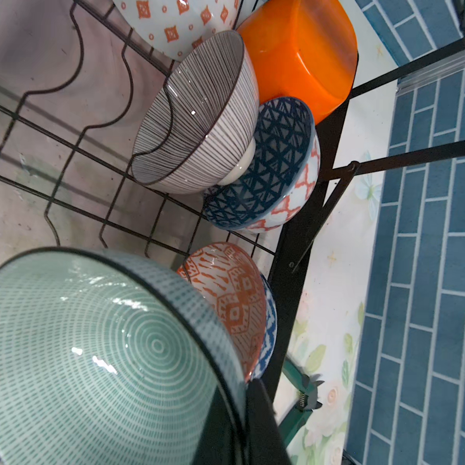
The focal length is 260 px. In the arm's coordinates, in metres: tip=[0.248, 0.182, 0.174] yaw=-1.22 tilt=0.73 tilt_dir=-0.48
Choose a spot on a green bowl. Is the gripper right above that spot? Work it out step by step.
Green bowl: pixel (102, 354)
Going straight down, the gripper lands at: (131, 304)
Offset right in the picture ≈ -0.035 m
Offset up in the picture ≈ -0.002 m
Picture right, in the arm's axes = (cos(yaw), sin(yaw)) = (cos(-1.22), sin(-1.22)) = (0.344, -0.939)
Picture up, in the arm's axes = (-sin(yaw), cos(yaw)) = (0.939, 0.344)
Move = offset right × picture right + offset up × picture up = -0.035 × (0.344, -0.939) + (-0.002) × (0.939, 0.344) = (-0.014, 0.032) m
Target = tip + move = (0.248, 0.182) + (-0.014, 0.032) = (0.234, 0.214) m
Distance to move = √((-0.014)² + 0.032²) = 0.035 m
Lined up (within 0.02 m)? 0.035 ≥ 0.02, so no
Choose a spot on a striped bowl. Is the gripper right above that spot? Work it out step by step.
Striped bowl: pixel (198, 157)
Going straight down, the gripper lands at: (131, 304)
Offset right in the picture ≈ 0.014 m
Offset up in the picture ≈ 0.097 m
Picture right, in the arm's axes = (cos(yaw), sin(yaw)) = (cos(-1.22), sin(-1.22)) = (0.344, -0.939)
Picture up, in the arm's axes = (-sin(yaw), cos(yaw)) = (0.939, 0.344)
Move = offset right × picture right + offset up × picture up = 0.014 × (0.344, -0.939) + 0.097 × (0.939, 0.344) = (0.096, 0.020) m
Target = tip + move = (0.248, 0.182) + (0.096, 0.020) = (0.344, 0.202) m
Distance to move = √(0.096² + 0.020²) = 0.098 m
Lined up (within 0.02 m)? 0.098 ≥ 0.02, so no
